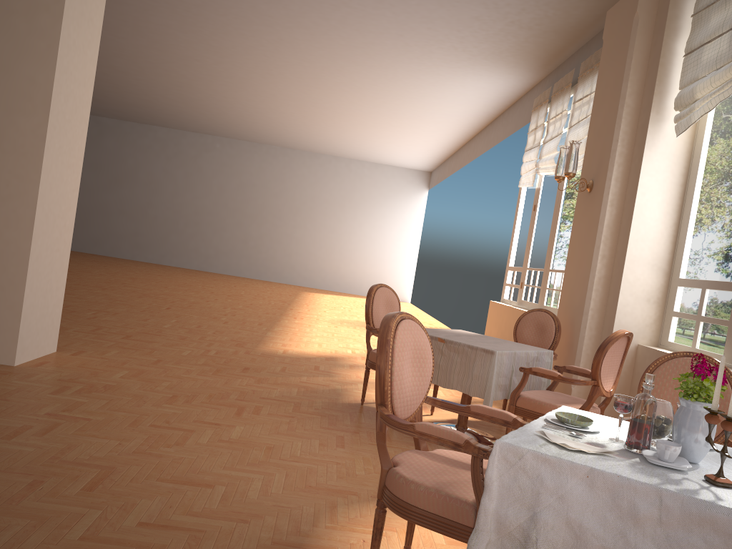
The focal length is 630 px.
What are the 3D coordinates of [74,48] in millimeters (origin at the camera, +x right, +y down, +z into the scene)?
(-2068, -1661, 4500)

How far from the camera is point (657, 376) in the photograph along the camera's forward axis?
8.72ft

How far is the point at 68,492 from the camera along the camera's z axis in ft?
8.27

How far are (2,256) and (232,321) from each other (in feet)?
14.1

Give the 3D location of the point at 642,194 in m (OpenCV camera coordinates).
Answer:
(1.99, -0.63, 4.57)

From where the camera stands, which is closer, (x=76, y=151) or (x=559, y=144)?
(x=76, y=151)

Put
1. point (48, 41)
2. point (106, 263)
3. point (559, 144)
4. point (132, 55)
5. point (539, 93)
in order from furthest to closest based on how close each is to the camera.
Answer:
point (106, 263) > point (132, 55) > point (539, 93) > point (559, 144) > point (48, 41)

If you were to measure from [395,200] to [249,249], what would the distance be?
4.60 m

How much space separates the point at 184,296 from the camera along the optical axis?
35.3ft

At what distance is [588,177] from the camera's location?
512 centimetres

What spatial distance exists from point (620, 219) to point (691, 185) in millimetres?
520

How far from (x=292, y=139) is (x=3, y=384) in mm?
14118

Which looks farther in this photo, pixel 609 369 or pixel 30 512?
pixel 609 369

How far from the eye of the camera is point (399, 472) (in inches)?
81.1

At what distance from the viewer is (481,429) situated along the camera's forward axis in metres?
4.66

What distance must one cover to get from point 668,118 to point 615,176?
526 millimetres

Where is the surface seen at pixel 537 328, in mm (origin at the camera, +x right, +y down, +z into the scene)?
(1358, 365, 5005)

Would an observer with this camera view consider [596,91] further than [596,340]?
Yes

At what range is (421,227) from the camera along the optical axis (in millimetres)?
19138

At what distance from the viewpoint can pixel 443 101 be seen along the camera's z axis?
10923mm

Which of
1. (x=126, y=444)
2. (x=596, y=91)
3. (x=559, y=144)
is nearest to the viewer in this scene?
(x=126, y=444)

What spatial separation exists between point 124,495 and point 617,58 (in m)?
4.55

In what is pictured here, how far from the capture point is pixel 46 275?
4.61 meters
